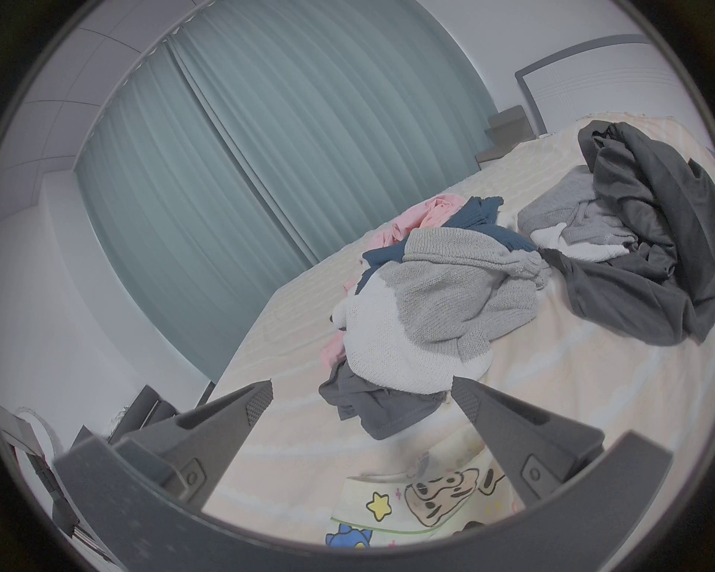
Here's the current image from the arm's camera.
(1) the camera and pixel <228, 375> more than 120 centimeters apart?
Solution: No.
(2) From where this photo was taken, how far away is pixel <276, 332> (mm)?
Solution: Around 570 millimeters.
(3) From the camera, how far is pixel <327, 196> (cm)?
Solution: I'd say 107.6 centimeters.
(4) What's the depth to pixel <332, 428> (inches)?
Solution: Estimated at 8.0 inches.
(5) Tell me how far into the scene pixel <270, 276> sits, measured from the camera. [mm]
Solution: Depth: 1249 millimeters.
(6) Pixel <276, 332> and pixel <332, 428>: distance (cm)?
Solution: Roughly 43.0 centimeters in a straight line.
